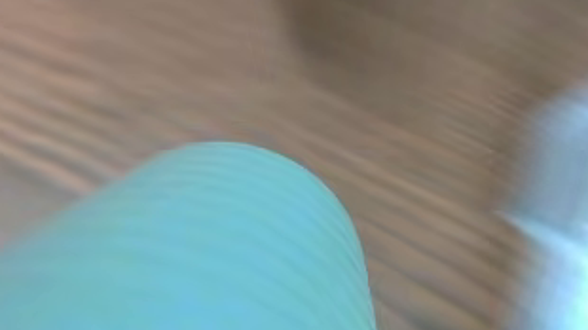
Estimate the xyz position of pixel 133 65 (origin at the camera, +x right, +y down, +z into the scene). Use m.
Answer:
(-0.075, -0.047, 0.308)

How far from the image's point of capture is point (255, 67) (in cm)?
31.0

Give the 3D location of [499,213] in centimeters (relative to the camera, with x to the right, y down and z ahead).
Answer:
(10.9, 2.6, 31.5)

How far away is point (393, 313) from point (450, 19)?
0.509ft

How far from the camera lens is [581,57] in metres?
0.317

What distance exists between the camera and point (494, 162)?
12.40 inches

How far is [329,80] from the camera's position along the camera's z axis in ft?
1.022

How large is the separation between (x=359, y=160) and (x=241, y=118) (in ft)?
0.203

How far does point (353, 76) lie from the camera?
31.2 cm

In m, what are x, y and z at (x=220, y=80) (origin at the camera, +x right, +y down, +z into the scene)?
(-0.034, -0.041, 0.310)

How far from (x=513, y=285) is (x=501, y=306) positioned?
0.042 ft

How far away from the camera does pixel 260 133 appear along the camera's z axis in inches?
12.23

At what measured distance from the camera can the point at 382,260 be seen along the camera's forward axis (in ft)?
1.025

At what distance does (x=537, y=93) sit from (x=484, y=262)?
0.094m

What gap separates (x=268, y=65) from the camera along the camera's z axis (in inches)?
12.23

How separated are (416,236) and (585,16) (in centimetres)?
15.0

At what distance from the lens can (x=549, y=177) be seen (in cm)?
31.6

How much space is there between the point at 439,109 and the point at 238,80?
10.3cm
